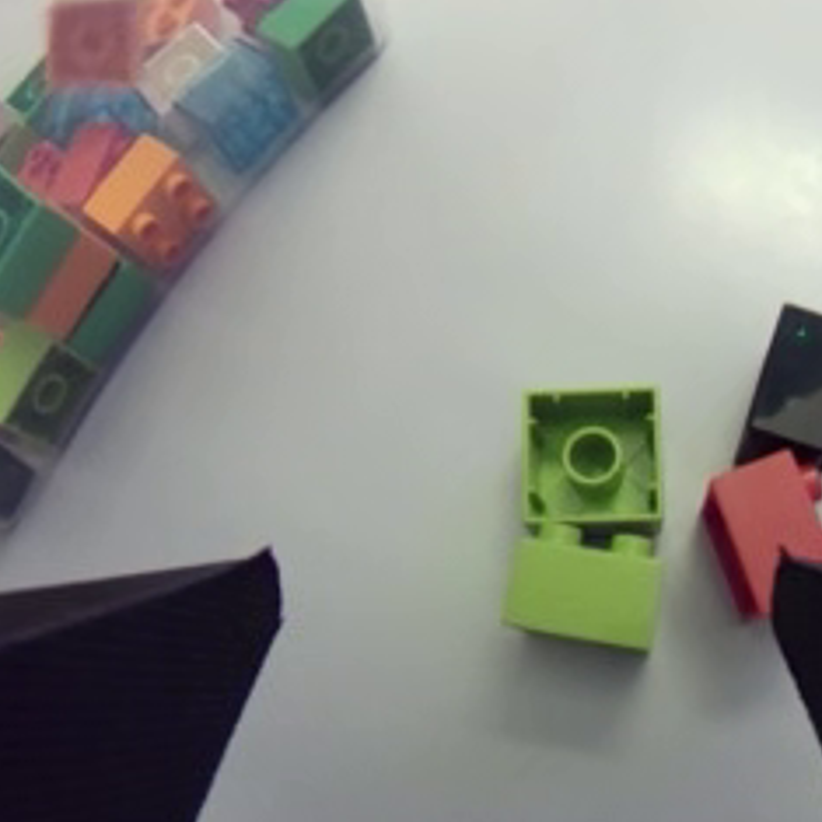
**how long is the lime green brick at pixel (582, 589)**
About 3.0 centimetres.

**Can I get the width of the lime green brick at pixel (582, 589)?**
That'd be about 1.9 centimetres.

